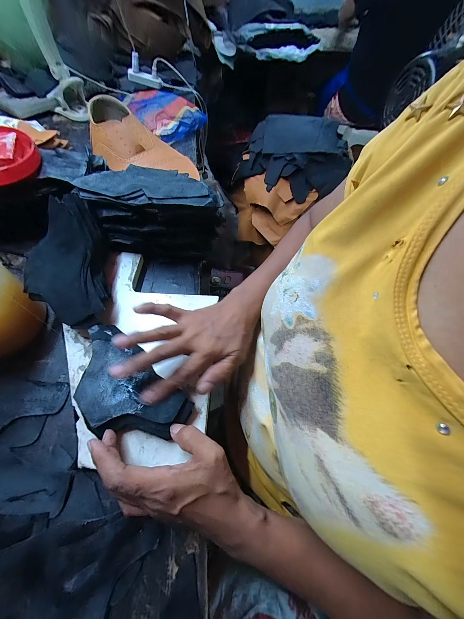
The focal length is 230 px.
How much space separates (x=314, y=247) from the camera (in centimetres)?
18.9

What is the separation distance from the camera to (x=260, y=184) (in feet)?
2.911

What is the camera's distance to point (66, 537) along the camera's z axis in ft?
0.722

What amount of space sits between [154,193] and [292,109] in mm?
1613

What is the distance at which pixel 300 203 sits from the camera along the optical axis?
0.884m

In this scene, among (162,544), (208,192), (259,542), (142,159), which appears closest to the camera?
(259,542)

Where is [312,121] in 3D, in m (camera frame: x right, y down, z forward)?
(0.303, -0.705, 0.846)

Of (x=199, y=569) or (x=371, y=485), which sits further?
(x=199, y=569)

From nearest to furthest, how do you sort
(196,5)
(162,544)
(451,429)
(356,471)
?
(451,429), (356,471), (162,544), (196,5)

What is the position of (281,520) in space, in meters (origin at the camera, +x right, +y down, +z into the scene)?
(0.048, 0.205, 0.219)

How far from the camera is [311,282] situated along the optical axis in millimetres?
185

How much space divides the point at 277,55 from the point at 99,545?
150.3 centimetres

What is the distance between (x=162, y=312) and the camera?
27.4 centimetres

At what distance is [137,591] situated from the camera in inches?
8.17

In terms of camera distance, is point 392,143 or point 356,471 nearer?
point 356,471

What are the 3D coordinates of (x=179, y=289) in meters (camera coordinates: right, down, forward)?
(-0.087, -0.033, 0.375)

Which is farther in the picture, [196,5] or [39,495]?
[196,5]

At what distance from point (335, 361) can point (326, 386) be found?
0.019 meters

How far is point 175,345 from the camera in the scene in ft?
0.802

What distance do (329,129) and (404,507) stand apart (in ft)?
3.646

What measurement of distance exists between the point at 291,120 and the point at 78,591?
48.57 inches

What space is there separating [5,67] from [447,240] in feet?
3.949

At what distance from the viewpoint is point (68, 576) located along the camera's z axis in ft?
0.680
